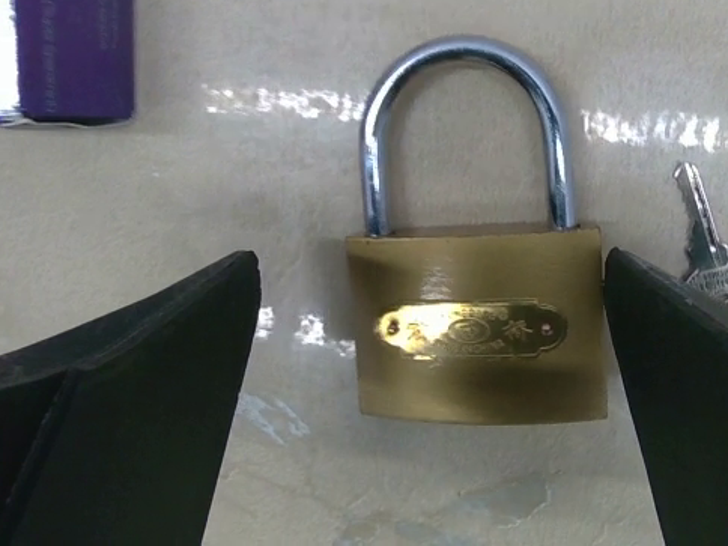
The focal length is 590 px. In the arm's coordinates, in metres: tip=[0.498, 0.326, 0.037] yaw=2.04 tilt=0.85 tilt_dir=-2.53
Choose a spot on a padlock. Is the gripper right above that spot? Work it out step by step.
Padlock: at (479, 321)
Going straight down, the gripper lands at: (431, 264)
Error right in the image ~ 0.012 m
Error up in the image ~ -0.015 m
Image right, in the arm's axes = (cos(yaw), sin(yaw)) = (cos(2.04), sin(2.04)) = (-0.452, 0.892)
Image up, in the arm's axes = (-sin(yaw), cos(yaw)) = (-0.892, -0.452)
Move = error right * image right + error up * image up = 0.012 * (-0.452, 0.892) + (-0.015) * (-0.892, -0.452) = (0.008, 0.017) m
Target = tip + move = (0.498, 0.326) + (0.008, 0.017) = (0.506, 0.343) m
Length of the move = sqrt(0.008**2 + 0.017**2) = 0.019 m
Lined up (within 0.02 m)? 0.019 < 0.02, so yes
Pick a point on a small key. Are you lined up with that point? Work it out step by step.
Small key: at (727, 279)
Going straight down, the gripper lands at: (431, 264)
Error right in the image ~ 0.077 m
Error up in the image ~ -0.005 m
Image right, in the arm's axes = (cos(yaw), sin(yaw)) = (cos(2.04), sin(2.04)) = (-0.452, 0.892)
Image up, in the arm's axes = (-sin(yaw), cos(yaw)) = (-0.892, -0.452)
Move = error right * image right + error up * image up = 0.077 * (-0.452, 0.892) + (-0.005) * (-0.892, -0.452) = (-0.030, 0.071) m
Target = tip + move = (0.498, 0.326) + (-0.030, 0.071) = (0.468, 0.397) m
Length of the move = sqrt((-0.030)**2 + 0.071**2) = 0.077 m
Lined up (within 0.02 m)? 0.077 >= 0.02, so no
